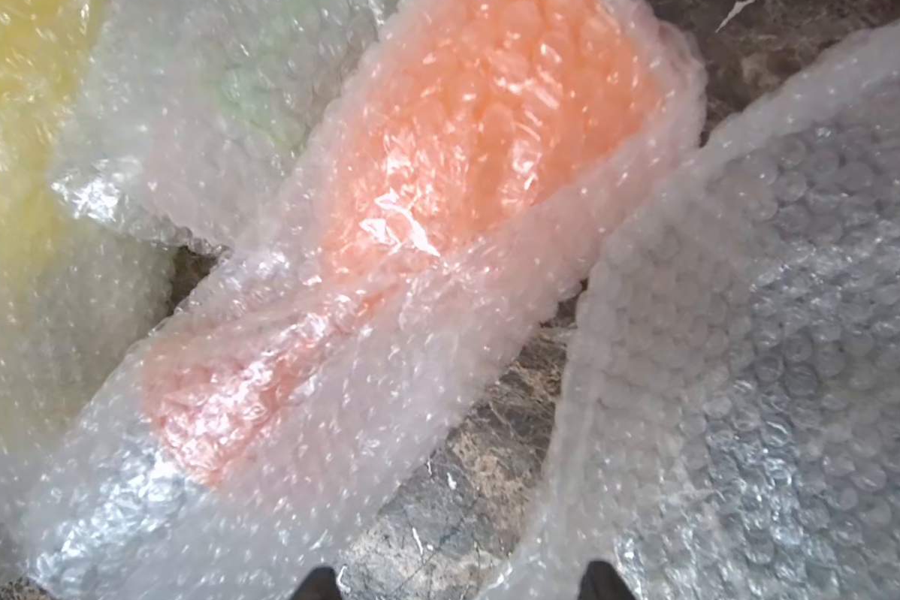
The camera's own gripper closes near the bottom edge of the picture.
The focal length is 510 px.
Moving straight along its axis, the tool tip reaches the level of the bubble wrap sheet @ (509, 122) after 7 cm.
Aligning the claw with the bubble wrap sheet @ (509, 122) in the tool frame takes 1 cm right and 7 cm up.
